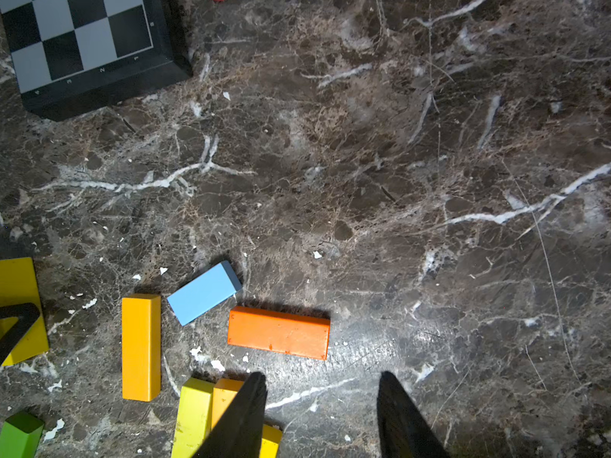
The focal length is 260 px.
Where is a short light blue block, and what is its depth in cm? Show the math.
Location: (217, 285)
Endpoints: (174, 312), (234, 273)
Size in the image = sqrt((234 - 174)**2 + (312 - 273)**2) = 72 px
True size ~ 6.3 cm
Distance = focal length * true size / size in the image = 260 * 6.3 / 72 = 22.8 cm
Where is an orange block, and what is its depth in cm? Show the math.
Location: (283, 333)
Endpoints: (229, 325), (328, 340)
Size in the image = sqrt((328 - 229)**2 + (340 - 325)**2) = 100 px
True size ~ 8.7 cm
Distance = focal length * true size / size in the image = 260 * 8.7 / 100 = 22.6 cm
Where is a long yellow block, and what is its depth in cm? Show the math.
Location: (140, 306)
Endpoints: (141, 294), (141, 400)
Size in the image = 400 - 294 = 106 px
True size ~ 9.3 cm
Distance = focal length * true size / size in the image = 260 * 9.3 / 106 = 22.8 cm
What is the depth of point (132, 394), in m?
0.24
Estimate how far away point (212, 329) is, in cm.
24.2
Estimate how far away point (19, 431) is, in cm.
25.0
